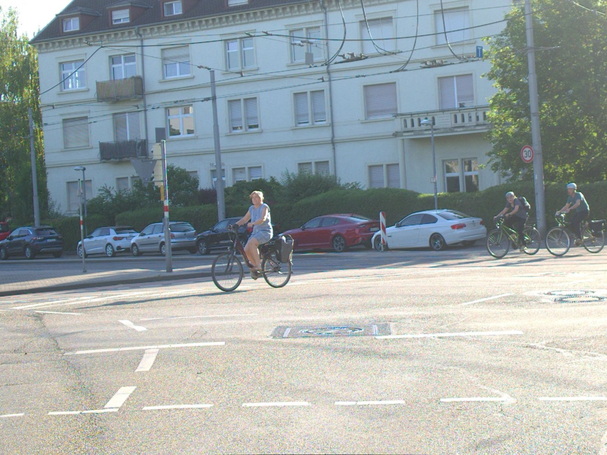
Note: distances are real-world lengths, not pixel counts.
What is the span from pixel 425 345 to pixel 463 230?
31.9 metres

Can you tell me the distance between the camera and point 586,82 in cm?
4675

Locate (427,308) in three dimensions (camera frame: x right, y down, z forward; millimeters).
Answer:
(1574, 1026, 16506)

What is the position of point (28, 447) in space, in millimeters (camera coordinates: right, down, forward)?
(-1747, 1392, 8271)

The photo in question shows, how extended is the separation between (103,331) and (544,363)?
591cm

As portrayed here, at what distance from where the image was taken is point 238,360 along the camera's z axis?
1208cm

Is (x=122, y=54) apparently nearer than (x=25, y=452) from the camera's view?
No

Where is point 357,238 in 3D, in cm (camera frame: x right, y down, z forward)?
(203, 41, 4856)

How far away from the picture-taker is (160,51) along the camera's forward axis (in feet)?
255

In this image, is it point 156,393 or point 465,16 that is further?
point 465,16

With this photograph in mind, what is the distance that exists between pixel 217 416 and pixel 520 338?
16.3ft

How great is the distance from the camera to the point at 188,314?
675 inches

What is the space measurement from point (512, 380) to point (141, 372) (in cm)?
331

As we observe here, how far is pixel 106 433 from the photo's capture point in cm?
865

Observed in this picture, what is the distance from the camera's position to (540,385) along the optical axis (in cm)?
1017

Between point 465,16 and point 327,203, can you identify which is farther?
point 465,16

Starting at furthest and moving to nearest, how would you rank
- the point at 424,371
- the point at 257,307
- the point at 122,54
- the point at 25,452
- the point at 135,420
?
the point at 122,54 → the point at 257,307 → the point at 424,371 → the point at 135,420 → the point at 25,452

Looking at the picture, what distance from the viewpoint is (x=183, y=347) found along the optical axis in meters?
13.2

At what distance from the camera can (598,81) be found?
151 ft

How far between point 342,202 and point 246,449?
45698 mm

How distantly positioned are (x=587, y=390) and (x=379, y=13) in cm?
6179

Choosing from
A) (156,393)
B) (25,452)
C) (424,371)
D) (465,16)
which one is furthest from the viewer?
(465,16)

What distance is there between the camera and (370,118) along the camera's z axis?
70.9m
